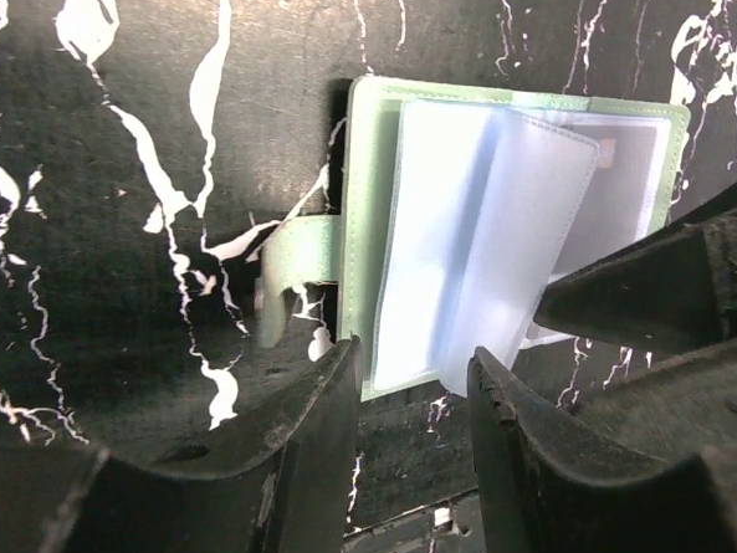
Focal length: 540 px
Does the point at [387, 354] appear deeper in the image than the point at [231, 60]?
yes
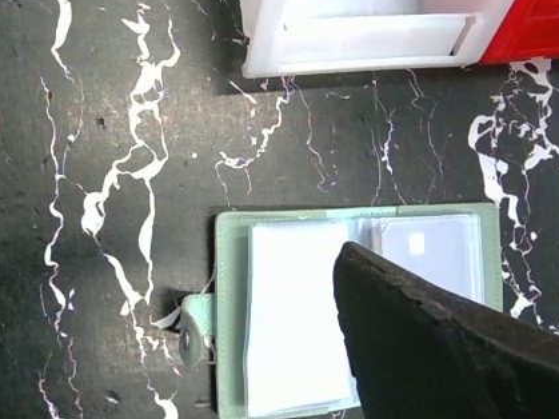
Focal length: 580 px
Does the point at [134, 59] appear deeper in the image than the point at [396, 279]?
yes
